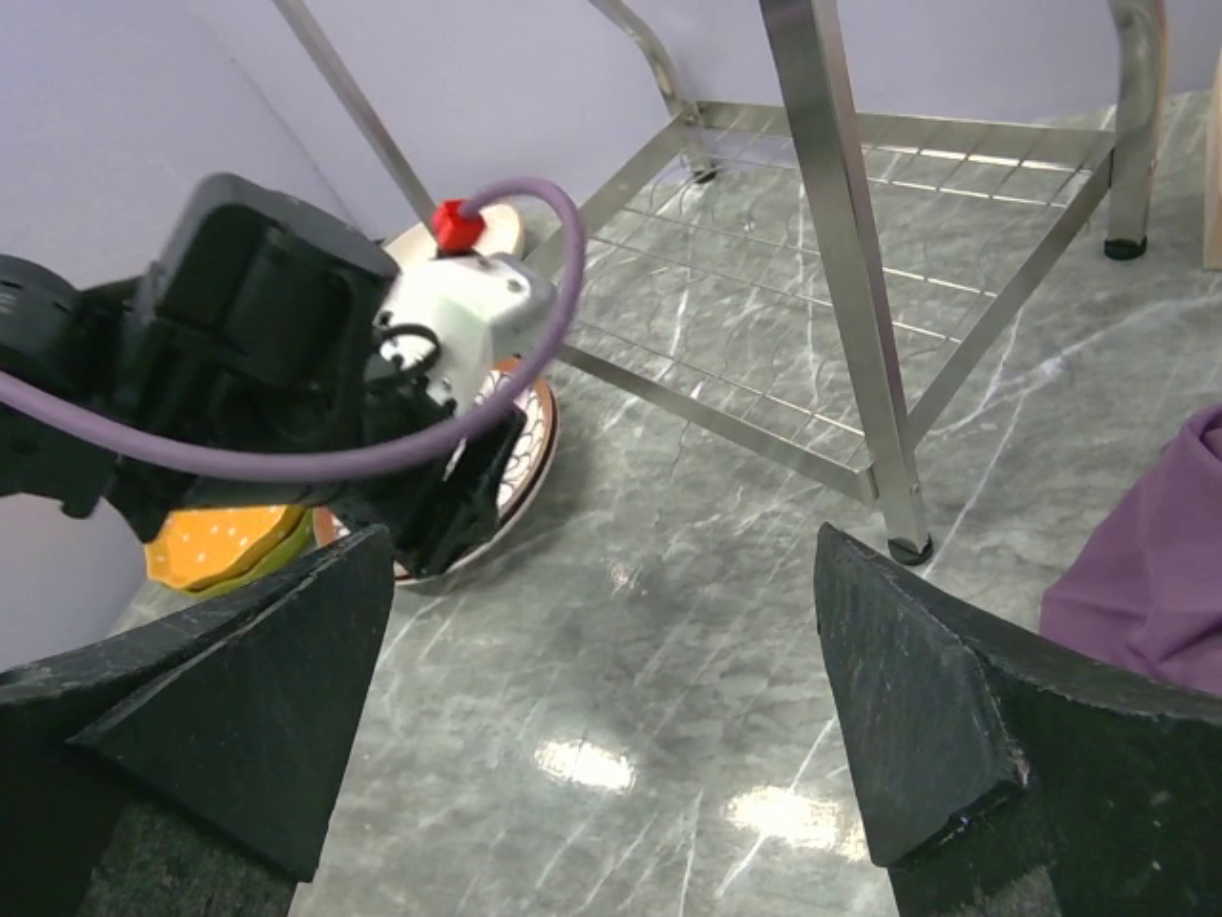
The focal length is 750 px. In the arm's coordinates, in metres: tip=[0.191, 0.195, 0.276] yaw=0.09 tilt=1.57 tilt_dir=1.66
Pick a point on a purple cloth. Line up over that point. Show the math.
Purple cloth: pixel (1135, 602)
Spot straight below the gripper: (857, 847)
Gap right in the picture ≈ 0.143 m
Gap up in the picture ≈ 0.081 m
Picture right, in the arm's axes = (cos(yaw), sin(yaw)) = (cos(0.09), sin(0.09)) = (0.996, 0.090)
Picture up, in the arm's axes = (-sin(yaw), cos(yaw)) = (-0.090, 0.996)
Move = gap right × picture right + gap up × picture up = 0.143 × (0.996, 0.090) + 0.081 × (-0.090, 0.996) = (0.135, 0.094) m
Target = tip + move = (0.191, 0.195) + (0.135, 0.094) = (0.326, 0.289) m
Length of the move = √(0.135² + 0.094²) = 0.165 m
Lined up before moving (within 0.02 m)? 0.165 ≥ 0.02, so no
